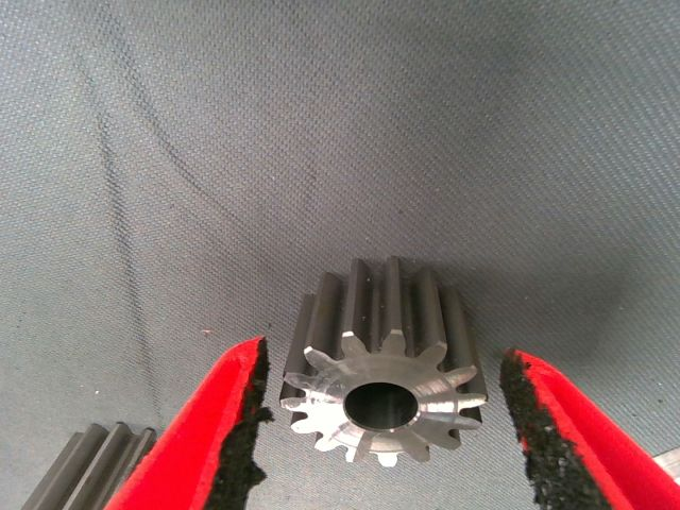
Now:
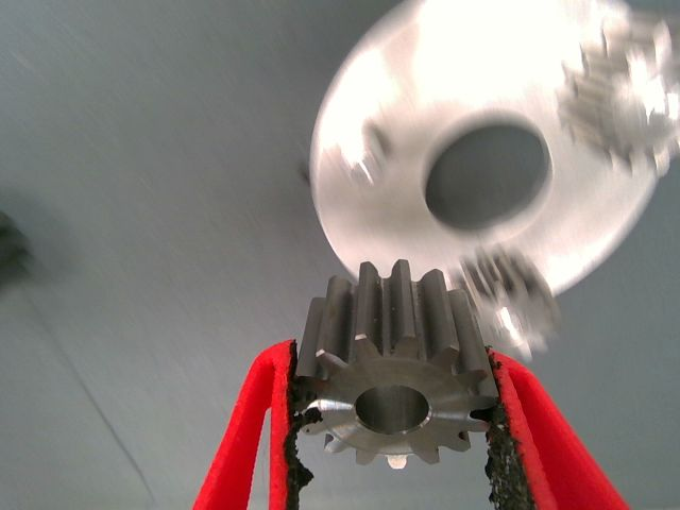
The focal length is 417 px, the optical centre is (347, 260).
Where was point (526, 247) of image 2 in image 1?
out of view
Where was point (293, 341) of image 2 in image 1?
on the gripper
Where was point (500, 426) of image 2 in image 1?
on the gripper
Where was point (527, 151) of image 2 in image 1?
out of view
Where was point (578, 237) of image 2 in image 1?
out of view
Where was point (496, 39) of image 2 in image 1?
out of view
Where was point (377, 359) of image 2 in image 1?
moved
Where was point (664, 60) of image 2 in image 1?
out of view
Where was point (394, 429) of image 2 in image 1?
moved
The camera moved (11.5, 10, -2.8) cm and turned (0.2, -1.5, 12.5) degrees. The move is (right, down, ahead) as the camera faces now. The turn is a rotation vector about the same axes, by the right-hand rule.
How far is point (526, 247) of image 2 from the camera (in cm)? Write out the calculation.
In image 1: out of view, so can't triangulate
Depth ≈ 18.7 cm
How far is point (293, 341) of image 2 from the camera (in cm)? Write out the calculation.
In image 1: it moves with the camera, so can't triangulate
Depth ≈ 9.2 cm
